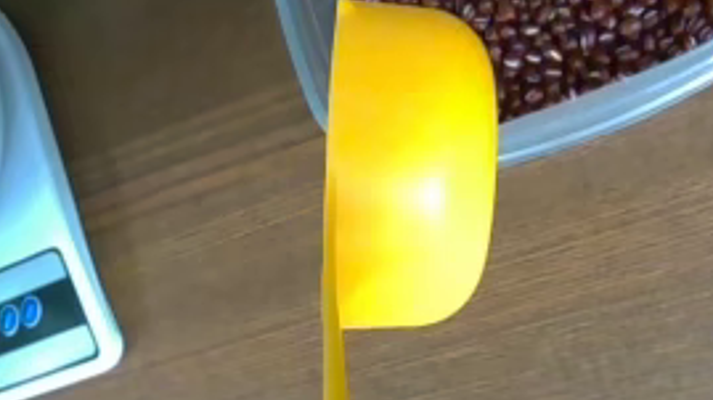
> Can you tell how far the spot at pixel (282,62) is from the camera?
0.386m
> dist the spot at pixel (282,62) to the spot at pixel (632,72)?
0.159m
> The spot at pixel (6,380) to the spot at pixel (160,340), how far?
0.083m
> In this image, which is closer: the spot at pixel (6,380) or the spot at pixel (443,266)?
the spot at pixel (443,266)
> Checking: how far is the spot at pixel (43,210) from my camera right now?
0.403m
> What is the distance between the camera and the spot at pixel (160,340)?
0.408m
